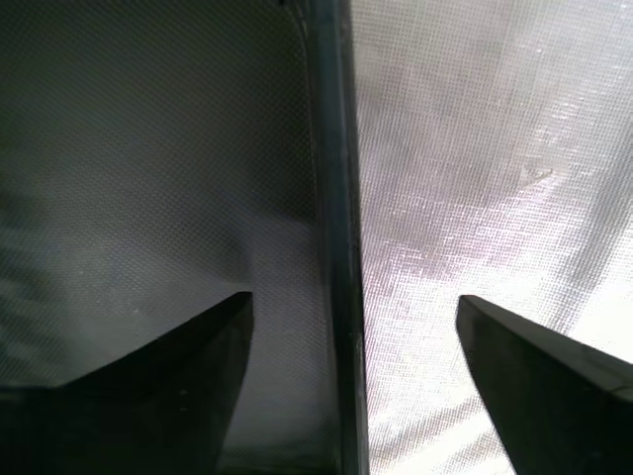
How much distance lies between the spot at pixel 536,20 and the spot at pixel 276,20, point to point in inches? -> 2.6
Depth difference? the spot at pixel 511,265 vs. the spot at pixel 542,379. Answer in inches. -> 1.9
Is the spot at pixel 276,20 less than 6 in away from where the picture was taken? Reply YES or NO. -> YES
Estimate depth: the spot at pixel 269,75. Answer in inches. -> 3.9
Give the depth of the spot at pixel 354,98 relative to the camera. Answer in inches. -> 4.0
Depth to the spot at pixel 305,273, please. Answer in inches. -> 4.7
